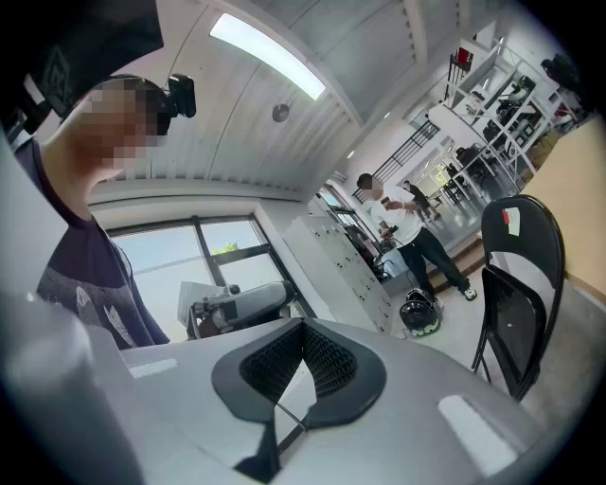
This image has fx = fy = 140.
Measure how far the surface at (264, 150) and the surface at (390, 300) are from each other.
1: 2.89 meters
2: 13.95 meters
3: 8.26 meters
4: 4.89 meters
1

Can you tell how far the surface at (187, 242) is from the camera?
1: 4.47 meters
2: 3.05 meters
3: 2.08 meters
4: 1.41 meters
4

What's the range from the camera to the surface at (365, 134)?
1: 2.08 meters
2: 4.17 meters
1

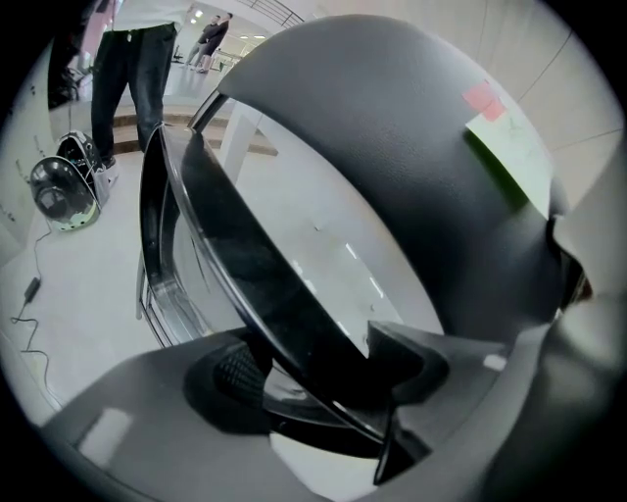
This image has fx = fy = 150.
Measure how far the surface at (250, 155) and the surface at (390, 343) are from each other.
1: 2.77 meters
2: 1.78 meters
2

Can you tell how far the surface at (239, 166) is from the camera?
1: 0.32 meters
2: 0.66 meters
1

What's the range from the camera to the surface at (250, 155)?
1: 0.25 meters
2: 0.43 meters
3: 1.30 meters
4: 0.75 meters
3

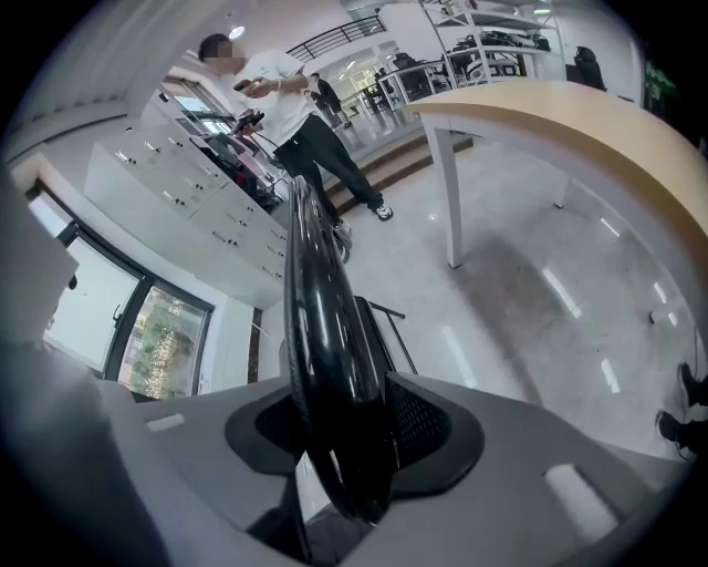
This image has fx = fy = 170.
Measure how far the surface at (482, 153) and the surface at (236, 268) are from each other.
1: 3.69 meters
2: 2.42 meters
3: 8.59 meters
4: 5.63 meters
2

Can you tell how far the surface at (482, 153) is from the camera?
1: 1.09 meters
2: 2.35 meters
1

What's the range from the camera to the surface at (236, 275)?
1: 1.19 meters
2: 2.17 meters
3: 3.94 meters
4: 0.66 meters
1

